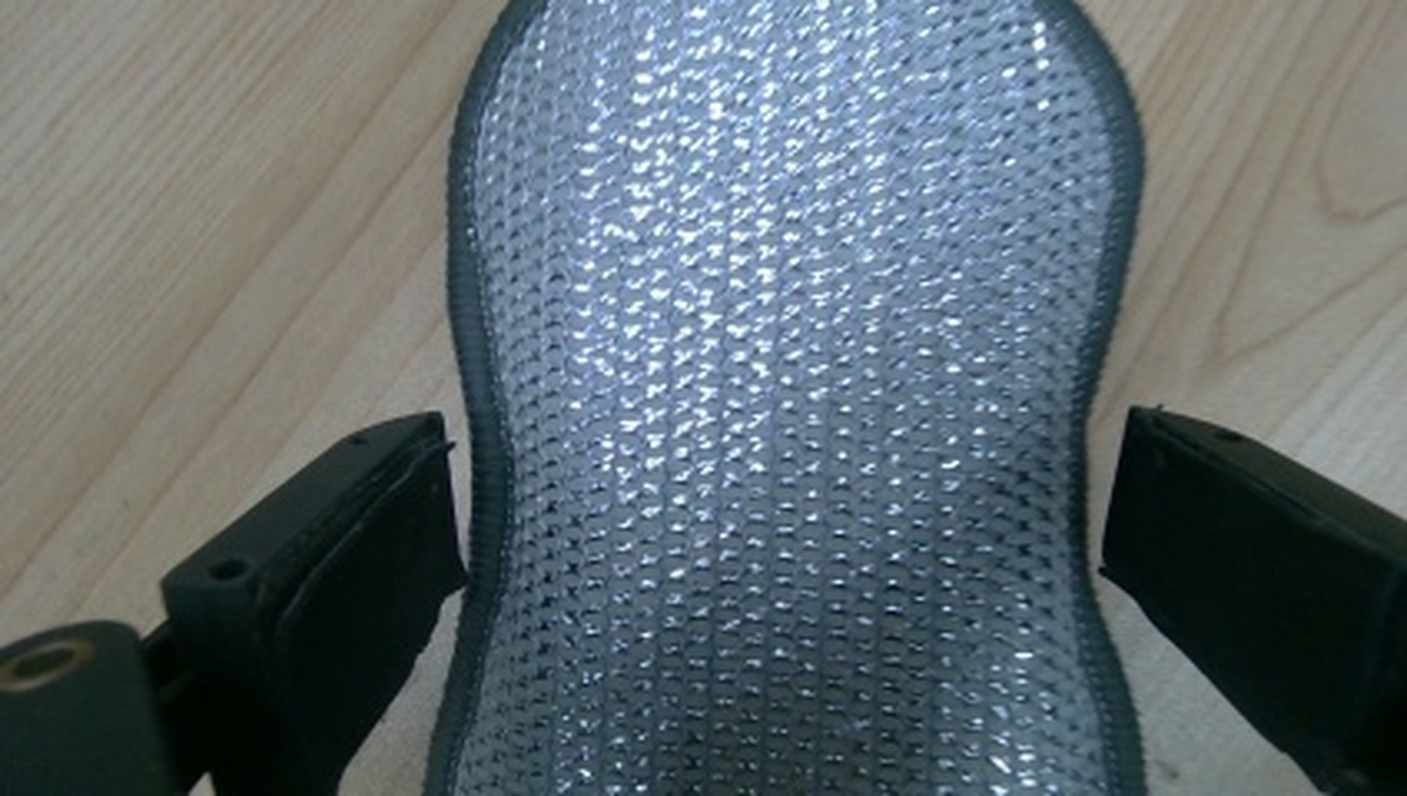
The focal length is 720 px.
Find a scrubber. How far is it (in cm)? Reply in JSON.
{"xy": [778, 412], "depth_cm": 9.5}
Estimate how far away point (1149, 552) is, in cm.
8.4
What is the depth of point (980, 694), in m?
0.094
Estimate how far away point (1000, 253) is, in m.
0.098
